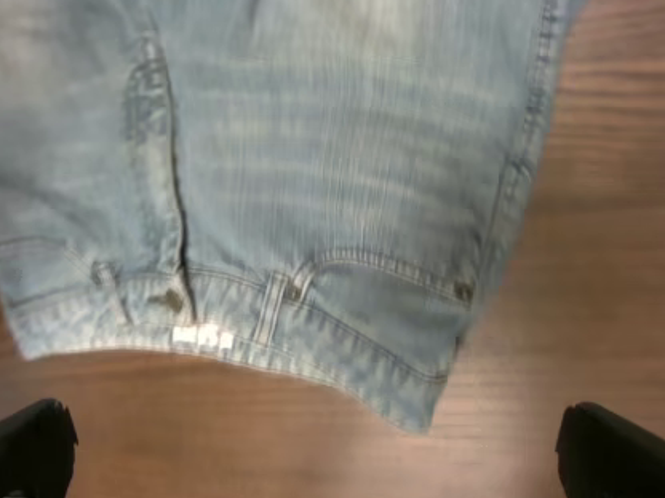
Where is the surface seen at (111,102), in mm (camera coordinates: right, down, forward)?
(-155, -102, 355)

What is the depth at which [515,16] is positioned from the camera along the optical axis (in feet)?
0.901

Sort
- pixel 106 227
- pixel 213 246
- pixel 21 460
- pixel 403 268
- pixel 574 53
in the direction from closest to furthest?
pixel 21 460, pixel 574 53, pixel 403 268, pixel 213 246, pixel 106 227

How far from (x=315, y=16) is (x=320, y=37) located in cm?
1.2

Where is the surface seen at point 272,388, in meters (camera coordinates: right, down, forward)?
(-0.044, 0.101, 0.376)

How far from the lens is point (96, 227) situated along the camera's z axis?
15.10 inches

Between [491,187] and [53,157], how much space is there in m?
0.313

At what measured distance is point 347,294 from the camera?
329 millimetres

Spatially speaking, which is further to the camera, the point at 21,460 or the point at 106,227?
the point at 106,227

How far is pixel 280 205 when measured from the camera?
13.33 inches

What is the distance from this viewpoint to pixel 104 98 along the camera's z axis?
0.355 m

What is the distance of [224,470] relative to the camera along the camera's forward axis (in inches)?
16.04

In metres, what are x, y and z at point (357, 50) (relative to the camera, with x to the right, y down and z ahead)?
(0.014, -0.117, 0.302)

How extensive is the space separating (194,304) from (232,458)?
0.131 m

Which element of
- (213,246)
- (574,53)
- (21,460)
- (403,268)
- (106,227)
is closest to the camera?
(21,460)

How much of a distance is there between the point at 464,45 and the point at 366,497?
309mm

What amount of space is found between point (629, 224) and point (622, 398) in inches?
4.10

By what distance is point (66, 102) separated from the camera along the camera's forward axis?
1.197 feet

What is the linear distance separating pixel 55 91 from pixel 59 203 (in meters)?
0.083

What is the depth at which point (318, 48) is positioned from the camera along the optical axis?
30.7 centimetres

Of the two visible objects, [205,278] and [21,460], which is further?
[205,278]

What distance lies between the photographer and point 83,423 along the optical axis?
1.441 feet

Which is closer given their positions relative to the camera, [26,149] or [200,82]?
[200,82]
